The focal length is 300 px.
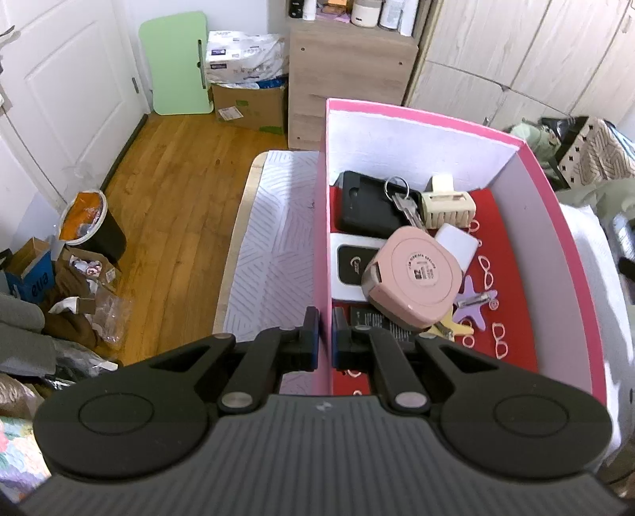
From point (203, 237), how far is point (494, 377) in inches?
42.55

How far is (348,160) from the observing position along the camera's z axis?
27.1cm

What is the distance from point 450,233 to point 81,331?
3.241 ft

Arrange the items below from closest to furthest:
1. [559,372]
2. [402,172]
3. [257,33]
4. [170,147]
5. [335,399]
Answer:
[335,399] < [559,372] < [402,172] < [257,33] < [170,147]

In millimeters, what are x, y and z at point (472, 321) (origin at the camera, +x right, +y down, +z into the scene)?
(134, 67, 234)

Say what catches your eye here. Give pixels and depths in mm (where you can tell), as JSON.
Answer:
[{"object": "pink box", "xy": [324, 246]}, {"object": "pink tape measure", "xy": [415, 280], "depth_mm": 217}, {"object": "black case", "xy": [365, 206], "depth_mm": 265}, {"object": "purple star clip", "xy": [474, 304], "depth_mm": 238}, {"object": "bin", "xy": [89, 222], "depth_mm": 757}, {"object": "white power bank", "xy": [457, 244], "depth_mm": 256}]

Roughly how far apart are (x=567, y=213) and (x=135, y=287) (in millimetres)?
1210

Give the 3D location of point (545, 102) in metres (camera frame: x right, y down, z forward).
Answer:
(0.905, -0.581, 0.842)

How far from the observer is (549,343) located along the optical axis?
0.19 meters

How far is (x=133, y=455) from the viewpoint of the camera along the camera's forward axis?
0.121ft

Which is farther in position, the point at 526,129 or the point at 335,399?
the point at 526,129

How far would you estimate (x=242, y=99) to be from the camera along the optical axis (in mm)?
1162

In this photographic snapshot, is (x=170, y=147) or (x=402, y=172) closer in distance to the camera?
(x=402, y=172)

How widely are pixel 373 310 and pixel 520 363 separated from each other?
0.14m

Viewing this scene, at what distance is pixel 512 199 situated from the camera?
255 mm

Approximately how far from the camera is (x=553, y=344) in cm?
18.4

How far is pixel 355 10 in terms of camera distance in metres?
0.77

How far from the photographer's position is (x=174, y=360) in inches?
2.75
